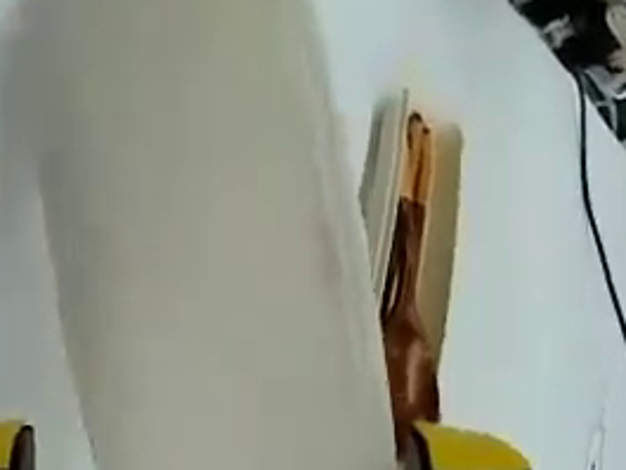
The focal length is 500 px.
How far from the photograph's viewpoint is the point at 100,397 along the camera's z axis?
7.3 centimetres

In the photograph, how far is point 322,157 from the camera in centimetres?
8.1

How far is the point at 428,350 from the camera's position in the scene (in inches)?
8.57

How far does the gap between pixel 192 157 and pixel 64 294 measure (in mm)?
31

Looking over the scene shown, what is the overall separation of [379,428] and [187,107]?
6.3 cm

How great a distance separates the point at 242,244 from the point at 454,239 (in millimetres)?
210

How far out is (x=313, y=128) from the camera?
0.265ft

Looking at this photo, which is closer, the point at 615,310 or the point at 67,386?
the point at 67,386

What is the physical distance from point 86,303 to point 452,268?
0.704 feet

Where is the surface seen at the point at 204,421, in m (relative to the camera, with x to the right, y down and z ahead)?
(-0.016, 0.030, 0.074)

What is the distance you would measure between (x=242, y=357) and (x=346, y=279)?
0.020 m

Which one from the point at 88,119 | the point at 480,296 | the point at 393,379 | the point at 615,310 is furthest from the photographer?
the point at 615,310

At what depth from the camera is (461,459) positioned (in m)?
0.091

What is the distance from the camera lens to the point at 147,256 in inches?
2.93

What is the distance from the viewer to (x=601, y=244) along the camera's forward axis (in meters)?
0.471

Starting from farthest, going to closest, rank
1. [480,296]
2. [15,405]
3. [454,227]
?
[480,296] > [454,227] > [15,405]

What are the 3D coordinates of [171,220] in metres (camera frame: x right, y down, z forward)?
(-0.022, -0.002, 0.075)

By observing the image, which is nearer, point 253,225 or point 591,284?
point 253,225

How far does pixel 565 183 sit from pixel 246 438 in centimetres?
49.3

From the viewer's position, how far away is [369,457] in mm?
82

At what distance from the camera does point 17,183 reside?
0.513 ft

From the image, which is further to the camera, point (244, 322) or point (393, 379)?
point (393, 379)

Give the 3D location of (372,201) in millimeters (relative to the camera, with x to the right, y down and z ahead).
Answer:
(31, -17, 257)
